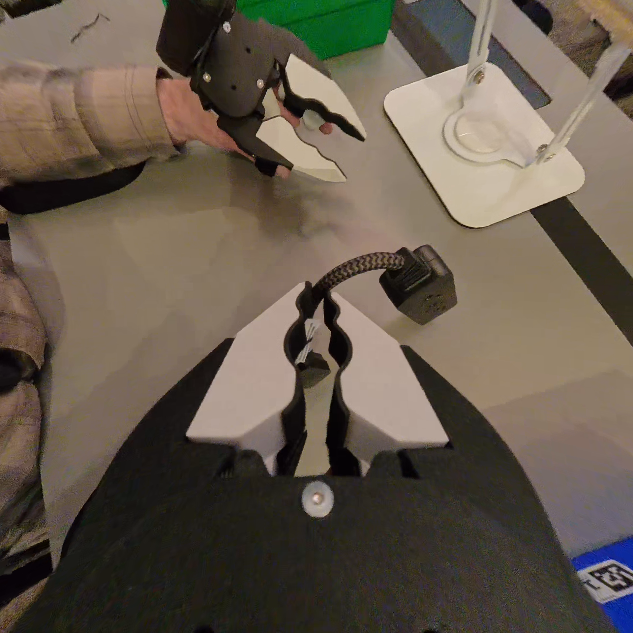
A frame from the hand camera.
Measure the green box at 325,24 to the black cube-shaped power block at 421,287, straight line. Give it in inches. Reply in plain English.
Somewhere around 16.0 inches.
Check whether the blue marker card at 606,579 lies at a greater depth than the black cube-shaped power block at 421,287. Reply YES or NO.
YES
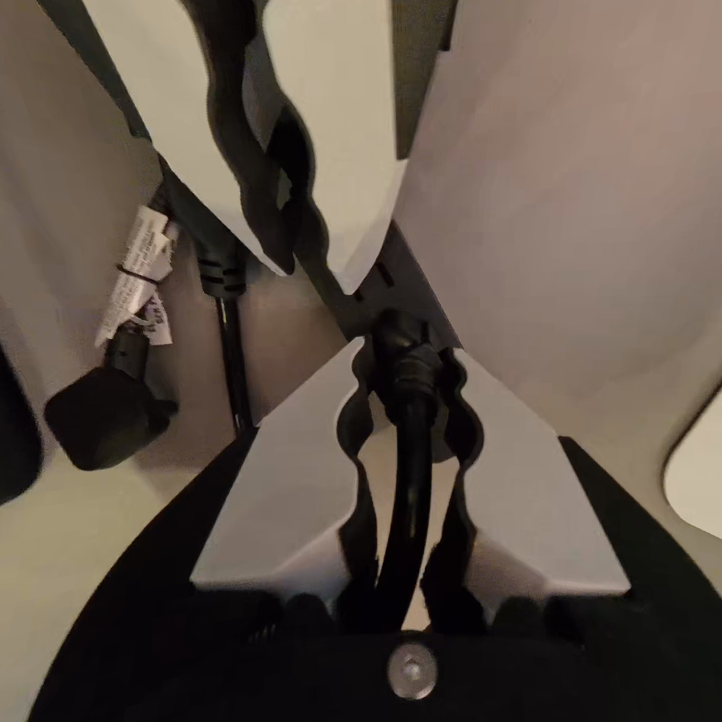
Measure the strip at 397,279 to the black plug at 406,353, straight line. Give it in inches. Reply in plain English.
Somewhere around 1.8 inches.
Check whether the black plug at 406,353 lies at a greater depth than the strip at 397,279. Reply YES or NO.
NO
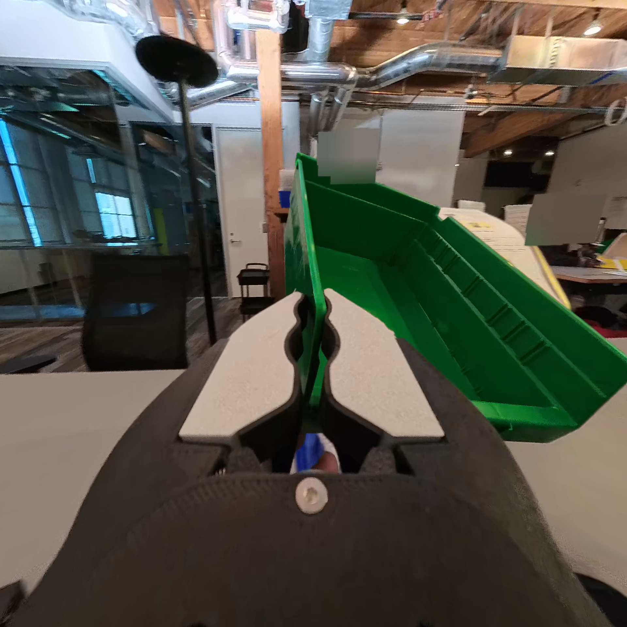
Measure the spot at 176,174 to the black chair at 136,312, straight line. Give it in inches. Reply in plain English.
Somewhere around 169.3 inches.
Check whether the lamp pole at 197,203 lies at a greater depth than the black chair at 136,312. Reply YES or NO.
YES
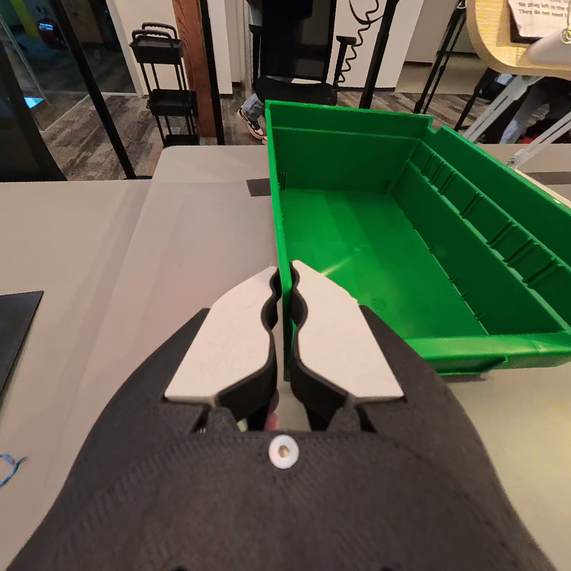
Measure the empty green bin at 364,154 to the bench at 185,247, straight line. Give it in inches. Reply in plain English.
Somewhere around 10.0 inches.
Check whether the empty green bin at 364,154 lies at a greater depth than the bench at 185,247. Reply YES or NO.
YES
